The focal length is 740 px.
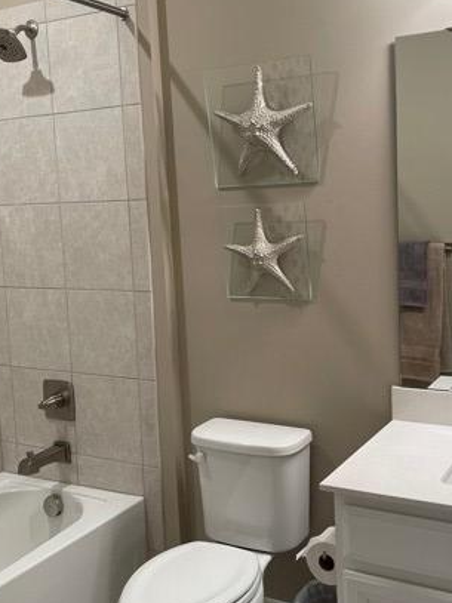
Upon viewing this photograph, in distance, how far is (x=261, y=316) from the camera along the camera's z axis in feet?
8.00

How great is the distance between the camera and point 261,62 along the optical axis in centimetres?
232

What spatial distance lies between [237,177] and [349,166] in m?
0.38

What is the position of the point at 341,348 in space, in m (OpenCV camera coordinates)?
(0.36, 0.15, 2.31)

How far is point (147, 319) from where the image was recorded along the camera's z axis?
265 centimetres

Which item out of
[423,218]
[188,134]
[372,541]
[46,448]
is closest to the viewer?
[372,541]

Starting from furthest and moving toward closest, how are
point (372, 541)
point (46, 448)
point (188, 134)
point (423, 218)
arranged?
1. point (46, 448)
2. point (188, 134)
3. point (423, 218)
4. point (372, 541)

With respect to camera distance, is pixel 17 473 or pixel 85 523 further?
pixel 17 473

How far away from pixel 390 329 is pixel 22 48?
1.58 meters

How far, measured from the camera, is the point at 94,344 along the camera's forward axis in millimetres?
2786

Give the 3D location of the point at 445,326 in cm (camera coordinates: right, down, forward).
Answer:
(64, 7, 212)

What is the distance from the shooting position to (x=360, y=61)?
2146 millimetres

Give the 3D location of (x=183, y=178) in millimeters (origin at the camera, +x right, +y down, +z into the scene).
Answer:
(-146, -421, 2532)

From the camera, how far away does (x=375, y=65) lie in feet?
6.97

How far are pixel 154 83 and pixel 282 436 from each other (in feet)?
4.08

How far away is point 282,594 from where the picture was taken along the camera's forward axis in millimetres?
2546

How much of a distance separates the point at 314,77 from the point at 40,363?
1.53m

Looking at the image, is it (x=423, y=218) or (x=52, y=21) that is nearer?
(x=423, y=218)

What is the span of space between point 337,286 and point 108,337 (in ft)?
3.02

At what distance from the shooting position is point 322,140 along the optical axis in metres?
2.24

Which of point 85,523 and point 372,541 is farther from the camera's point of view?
point 85,523

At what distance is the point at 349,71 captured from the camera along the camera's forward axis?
2.17 m

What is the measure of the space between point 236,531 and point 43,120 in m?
1.61
